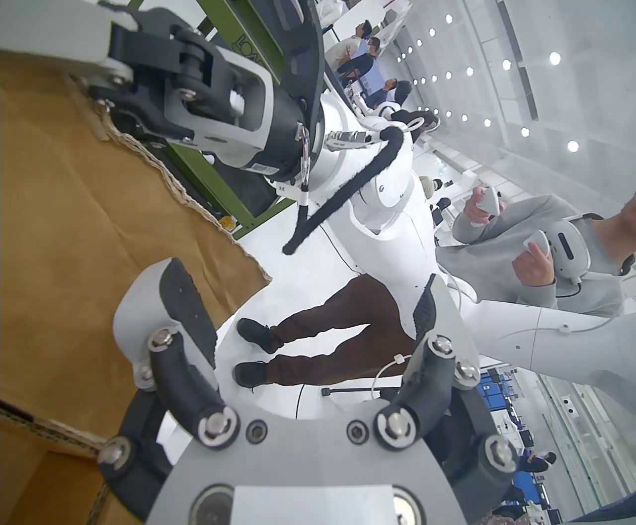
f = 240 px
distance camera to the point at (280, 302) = 59.2 in
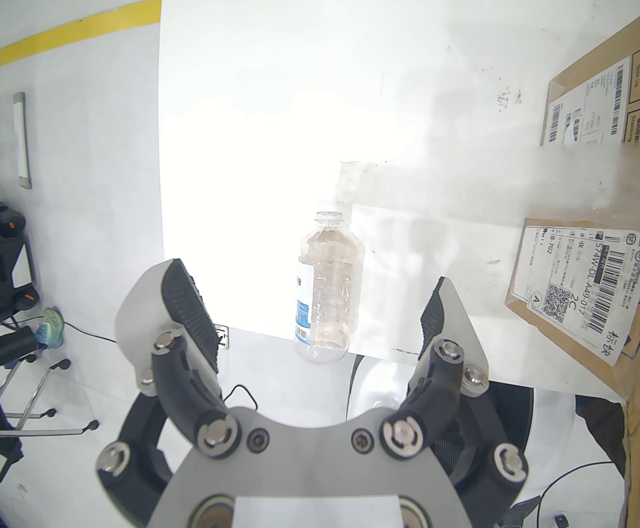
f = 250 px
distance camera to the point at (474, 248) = 10.7 in
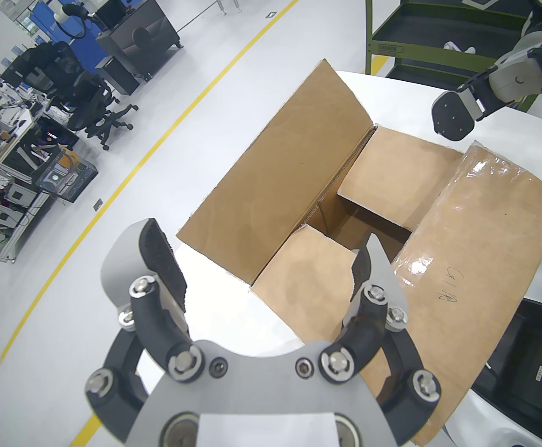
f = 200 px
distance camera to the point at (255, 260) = 11.3 in
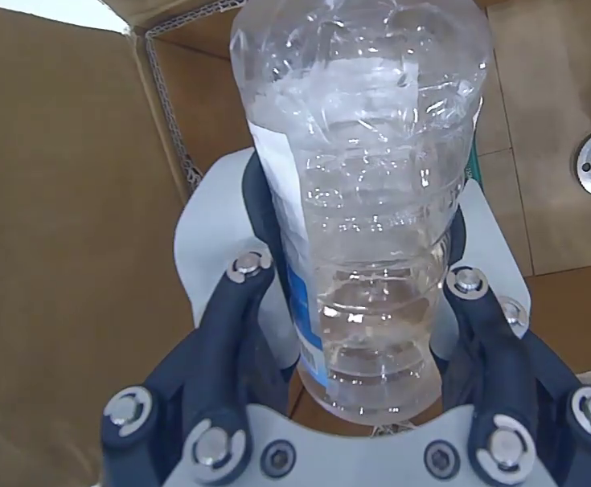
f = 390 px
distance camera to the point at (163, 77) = 7.3 in
